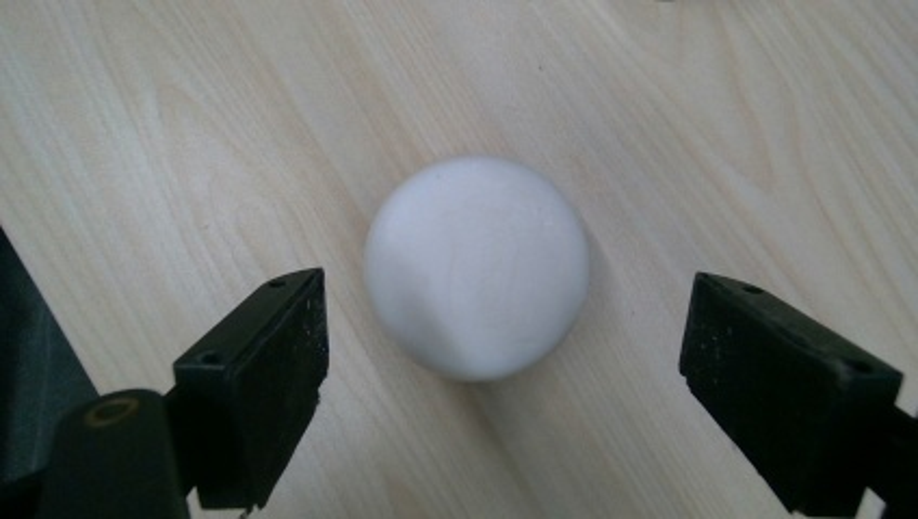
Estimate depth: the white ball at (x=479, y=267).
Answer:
128 millimeters.
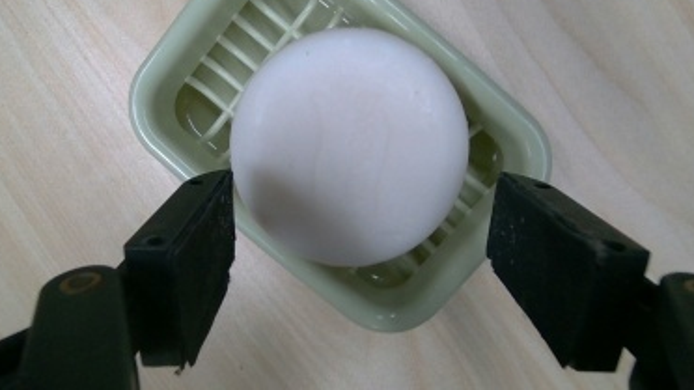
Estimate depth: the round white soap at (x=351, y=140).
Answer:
104 millimeters.
